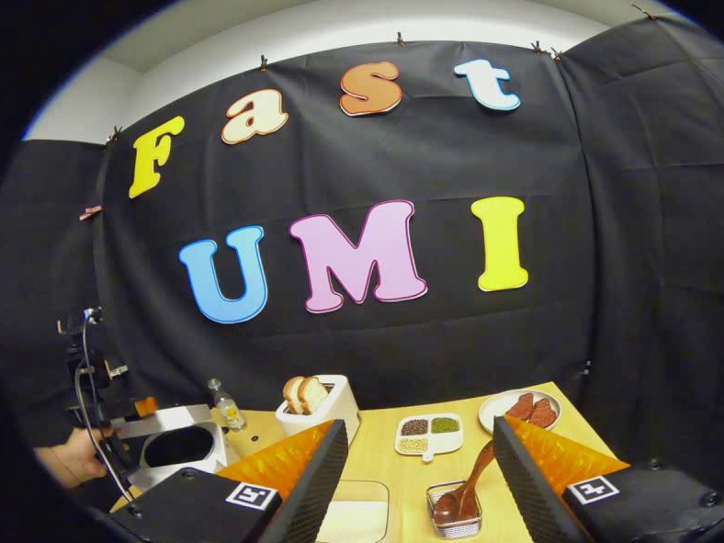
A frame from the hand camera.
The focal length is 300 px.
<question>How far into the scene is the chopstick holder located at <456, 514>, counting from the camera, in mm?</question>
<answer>265</answer>
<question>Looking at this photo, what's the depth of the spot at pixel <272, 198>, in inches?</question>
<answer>33.0</answer>
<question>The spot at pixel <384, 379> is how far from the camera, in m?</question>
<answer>0.842</answer>
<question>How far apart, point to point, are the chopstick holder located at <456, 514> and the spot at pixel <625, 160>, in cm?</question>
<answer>113.4</answer>
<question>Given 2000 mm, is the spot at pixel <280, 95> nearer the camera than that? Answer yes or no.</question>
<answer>Yes</answer>
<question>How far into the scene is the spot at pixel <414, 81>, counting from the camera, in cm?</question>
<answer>78.1</answer>
